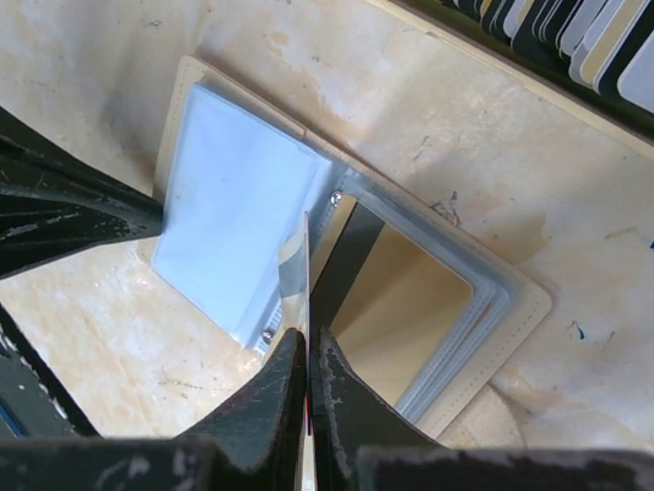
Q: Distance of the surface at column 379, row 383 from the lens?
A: 19.9 centimeters
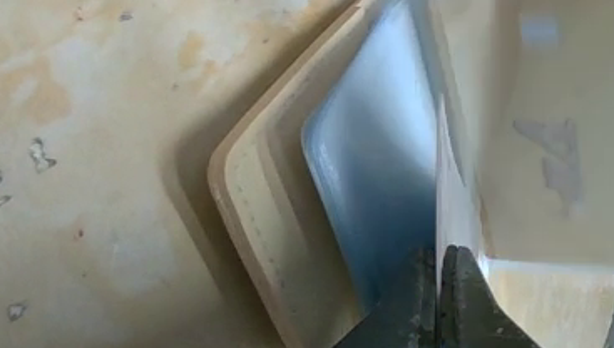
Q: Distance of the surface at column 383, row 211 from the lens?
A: 13.8 centimeters
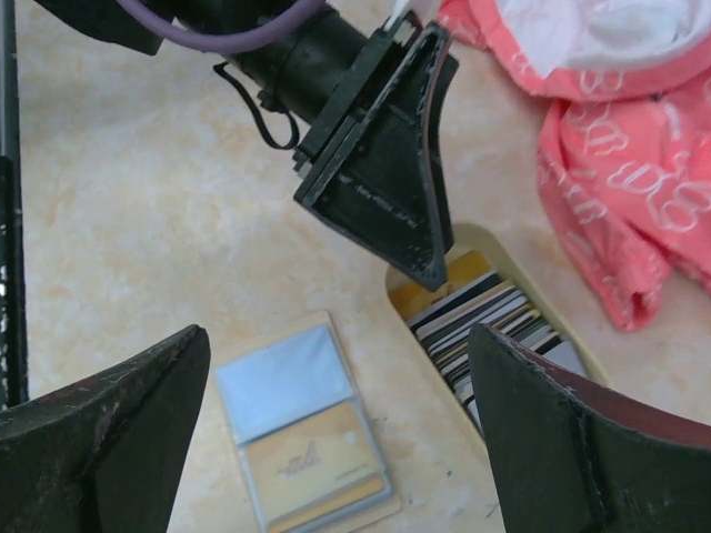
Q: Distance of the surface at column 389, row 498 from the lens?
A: 34.2 centimeters
